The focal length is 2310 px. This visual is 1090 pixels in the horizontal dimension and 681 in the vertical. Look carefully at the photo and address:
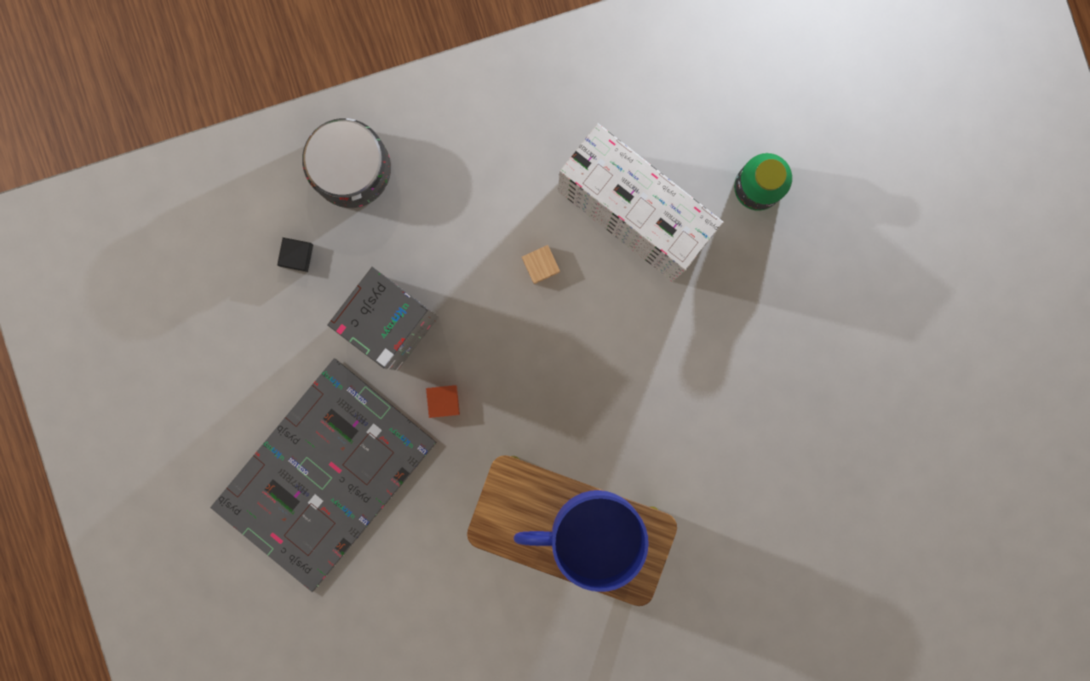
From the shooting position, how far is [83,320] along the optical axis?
2.432m

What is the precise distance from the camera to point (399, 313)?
2.214m

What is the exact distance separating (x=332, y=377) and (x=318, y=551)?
0.598 feet

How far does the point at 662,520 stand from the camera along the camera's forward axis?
2274mm

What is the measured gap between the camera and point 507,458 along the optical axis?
2.275 m

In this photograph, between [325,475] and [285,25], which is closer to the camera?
[325,475]

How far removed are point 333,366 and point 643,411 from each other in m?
0.329

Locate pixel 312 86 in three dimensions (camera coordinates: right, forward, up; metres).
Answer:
(-0.318, 3.167, 0.349)

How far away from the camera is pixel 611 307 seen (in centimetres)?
243.2

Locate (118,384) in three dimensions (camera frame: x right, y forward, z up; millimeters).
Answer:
(-449, 2430, -46)

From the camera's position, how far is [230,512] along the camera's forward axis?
2.414 m

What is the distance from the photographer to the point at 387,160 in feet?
7.768

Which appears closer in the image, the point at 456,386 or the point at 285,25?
the point at 456,386

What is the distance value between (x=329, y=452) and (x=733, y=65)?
58.8 centimetres

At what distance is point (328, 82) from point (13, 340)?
858 mm

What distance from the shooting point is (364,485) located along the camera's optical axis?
2.414 meters

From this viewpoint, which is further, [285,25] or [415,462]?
[285,25]
